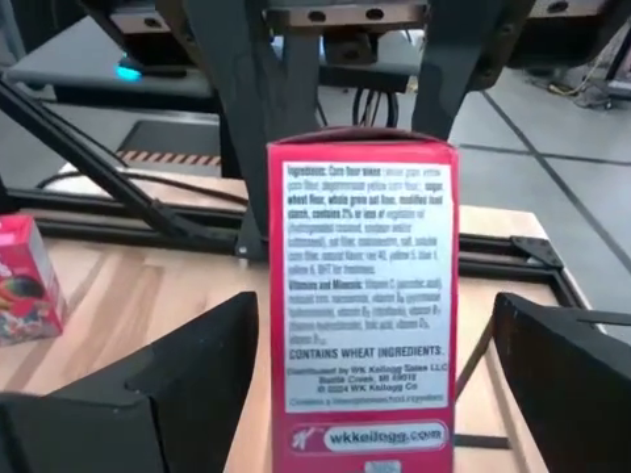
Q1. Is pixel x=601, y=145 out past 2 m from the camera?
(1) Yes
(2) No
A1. 1

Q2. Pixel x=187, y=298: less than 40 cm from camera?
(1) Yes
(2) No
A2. 2

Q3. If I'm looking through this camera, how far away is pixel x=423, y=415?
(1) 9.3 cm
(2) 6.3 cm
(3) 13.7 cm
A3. 1

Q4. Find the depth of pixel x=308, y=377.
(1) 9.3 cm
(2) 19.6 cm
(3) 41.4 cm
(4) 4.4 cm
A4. 1

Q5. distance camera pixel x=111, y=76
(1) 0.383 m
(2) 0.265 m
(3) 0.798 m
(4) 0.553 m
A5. 3

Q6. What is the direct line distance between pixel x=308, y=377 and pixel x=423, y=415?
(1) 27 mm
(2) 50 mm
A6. 1

